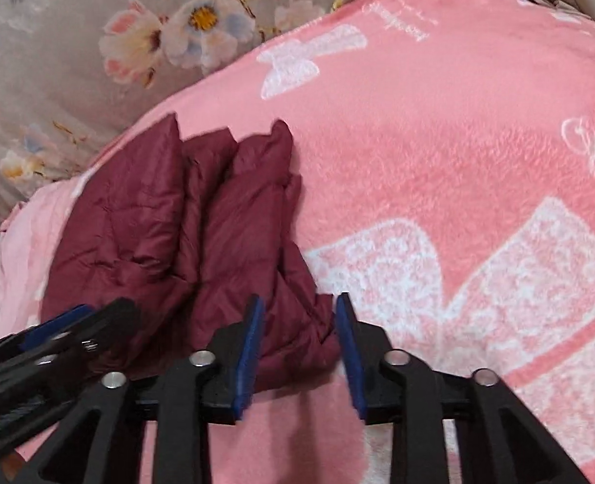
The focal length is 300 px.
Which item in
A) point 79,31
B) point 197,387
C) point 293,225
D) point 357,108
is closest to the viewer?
point 197,387

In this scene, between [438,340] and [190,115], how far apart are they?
1.890 ft

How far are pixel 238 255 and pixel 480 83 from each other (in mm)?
321

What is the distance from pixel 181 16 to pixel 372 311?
0.698 meters

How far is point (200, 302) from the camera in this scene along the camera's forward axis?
190 millimetres

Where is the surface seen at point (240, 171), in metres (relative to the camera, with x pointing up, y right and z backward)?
(0.063, -0.052, -0.262)

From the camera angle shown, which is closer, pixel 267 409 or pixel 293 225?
pixel 267 409

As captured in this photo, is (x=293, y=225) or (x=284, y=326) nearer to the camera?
(x=284, y=326)

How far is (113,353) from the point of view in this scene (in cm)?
12.2

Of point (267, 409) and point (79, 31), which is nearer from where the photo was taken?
point (267, 409)

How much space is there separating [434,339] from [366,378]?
0.101 m

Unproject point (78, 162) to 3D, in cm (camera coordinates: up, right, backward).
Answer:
(22.8, -66.1, -70.5)

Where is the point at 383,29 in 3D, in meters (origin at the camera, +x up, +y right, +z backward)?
(0.406, 0.168, -0.453)

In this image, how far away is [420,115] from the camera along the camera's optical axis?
27.1 centimetres

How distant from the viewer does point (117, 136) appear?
0.687 metres

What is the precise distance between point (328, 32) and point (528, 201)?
1.906 ft

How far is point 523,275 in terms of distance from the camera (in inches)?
5.74

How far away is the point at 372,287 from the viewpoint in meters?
0.188

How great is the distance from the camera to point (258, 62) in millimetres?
585

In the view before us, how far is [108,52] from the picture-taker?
480mm

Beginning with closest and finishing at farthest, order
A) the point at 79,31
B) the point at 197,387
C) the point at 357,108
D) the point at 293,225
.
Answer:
1. the point at 197,387
2. the point at 293,225
3. the point at 357,108
4. the point at 79,31

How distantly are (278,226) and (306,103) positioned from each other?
24.9 cm

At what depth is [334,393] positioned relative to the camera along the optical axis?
6.21 inches
